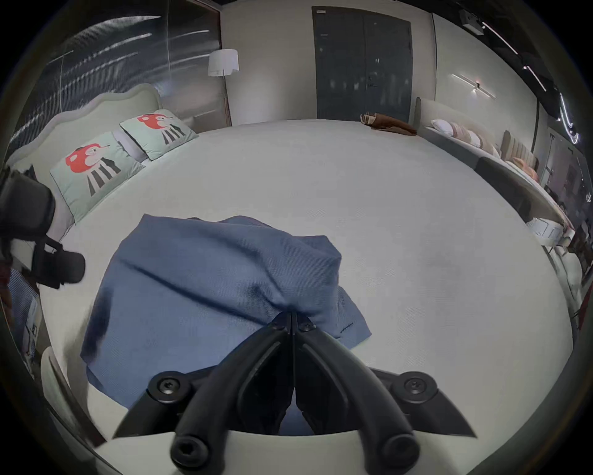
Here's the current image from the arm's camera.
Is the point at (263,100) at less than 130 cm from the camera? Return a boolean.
False
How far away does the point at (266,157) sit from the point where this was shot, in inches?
Roughly 15.4 in
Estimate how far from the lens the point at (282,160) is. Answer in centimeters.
Roughly 36.5 cm
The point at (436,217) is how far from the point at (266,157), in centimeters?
Roughly 37.1 cm
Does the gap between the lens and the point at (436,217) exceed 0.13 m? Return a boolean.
True
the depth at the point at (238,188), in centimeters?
Roughly 27.8 cm
